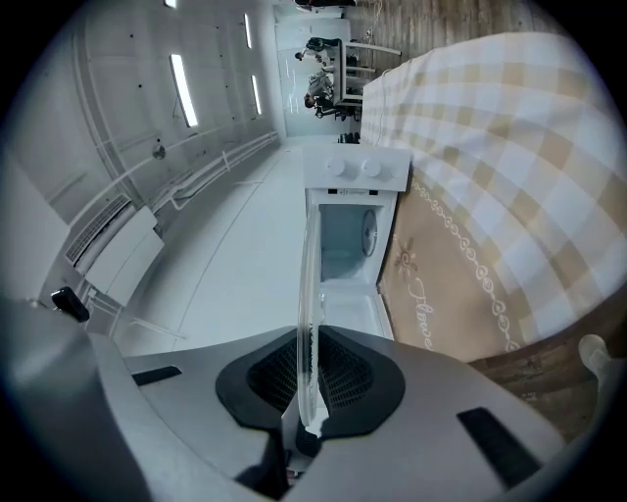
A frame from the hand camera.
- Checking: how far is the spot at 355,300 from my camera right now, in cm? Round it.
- 46 cm
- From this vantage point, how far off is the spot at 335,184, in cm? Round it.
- 31 cm
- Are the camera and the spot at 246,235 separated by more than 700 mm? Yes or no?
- Yes
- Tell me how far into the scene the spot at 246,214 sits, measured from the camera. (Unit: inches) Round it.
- 72 in
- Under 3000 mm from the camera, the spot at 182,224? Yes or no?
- Yes
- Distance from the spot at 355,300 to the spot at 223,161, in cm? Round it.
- 306 cm
